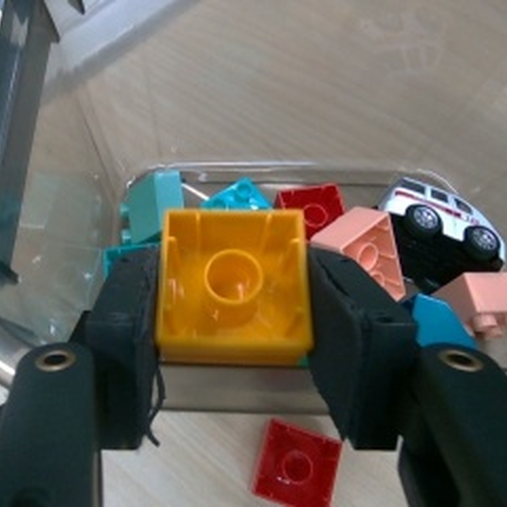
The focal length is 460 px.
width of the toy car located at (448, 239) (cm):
4.3
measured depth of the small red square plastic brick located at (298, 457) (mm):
198
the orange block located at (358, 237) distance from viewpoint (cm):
20.7
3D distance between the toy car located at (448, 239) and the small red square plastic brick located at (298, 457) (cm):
11.9
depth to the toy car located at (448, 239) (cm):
20.9
